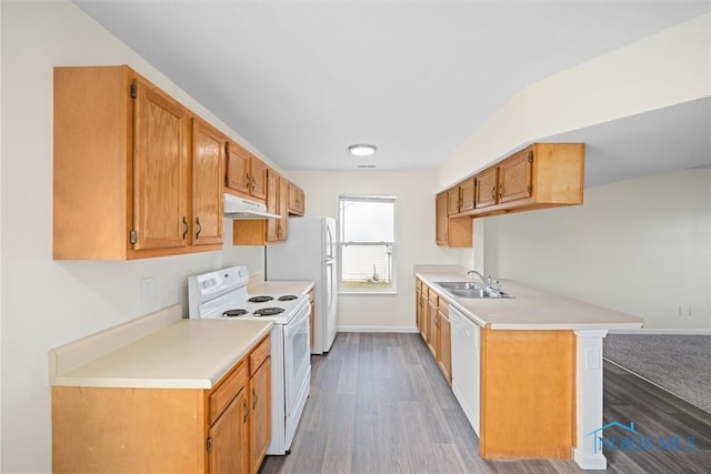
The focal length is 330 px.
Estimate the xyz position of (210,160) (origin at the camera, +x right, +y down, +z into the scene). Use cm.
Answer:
(-86, -45, 196)

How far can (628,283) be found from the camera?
4859 mm

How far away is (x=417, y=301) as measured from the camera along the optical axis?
4.80 meters

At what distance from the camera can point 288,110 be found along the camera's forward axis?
2588 mm

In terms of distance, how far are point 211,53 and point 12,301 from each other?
56.0 inches

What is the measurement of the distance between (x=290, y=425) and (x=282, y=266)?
6.64ft

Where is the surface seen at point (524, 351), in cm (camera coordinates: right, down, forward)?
(113, 76, 221)

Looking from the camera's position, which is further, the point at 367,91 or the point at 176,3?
the point at 367,91

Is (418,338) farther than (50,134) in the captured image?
Yes

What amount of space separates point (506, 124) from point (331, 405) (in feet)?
8.80

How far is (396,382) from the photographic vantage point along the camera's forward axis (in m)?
3.34

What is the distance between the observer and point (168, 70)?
1.98 meters

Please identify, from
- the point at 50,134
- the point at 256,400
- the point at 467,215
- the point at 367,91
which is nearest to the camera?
the point at 50,134

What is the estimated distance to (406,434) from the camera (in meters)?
2.48

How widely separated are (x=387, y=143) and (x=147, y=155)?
251 cm

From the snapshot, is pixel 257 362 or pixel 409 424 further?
pixel 409 424

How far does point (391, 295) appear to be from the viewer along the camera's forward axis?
4965 mm

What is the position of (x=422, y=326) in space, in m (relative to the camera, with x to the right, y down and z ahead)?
(0.89, 1.19, 4.39)

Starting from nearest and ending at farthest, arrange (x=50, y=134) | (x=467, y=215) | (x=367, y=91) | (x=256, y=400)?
1. (x=50, y=134)
2. (x=256, y=400)
3. (x=367, y=91)
4. (x=467, y=215)

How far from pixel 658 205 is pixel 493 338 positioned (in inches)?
178

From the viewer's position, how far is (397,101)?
2.39m

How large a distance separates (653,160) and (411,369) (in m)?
2.89

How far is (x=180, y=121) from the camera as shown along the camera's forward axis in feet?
5.42
